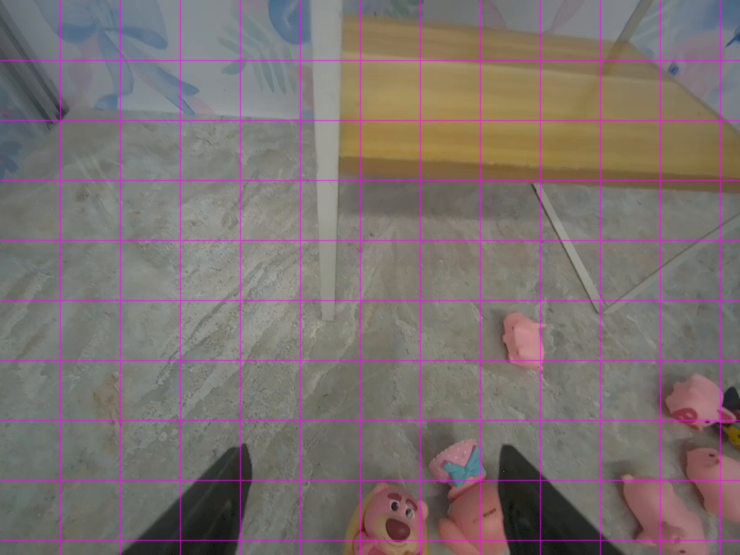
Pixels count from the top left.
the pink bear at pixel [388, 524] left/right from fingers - right by 9 mm
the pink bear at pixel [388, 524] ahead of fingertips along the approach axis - 41 mm
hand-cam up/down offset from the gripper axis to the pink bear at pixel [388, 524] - down by 114 mm
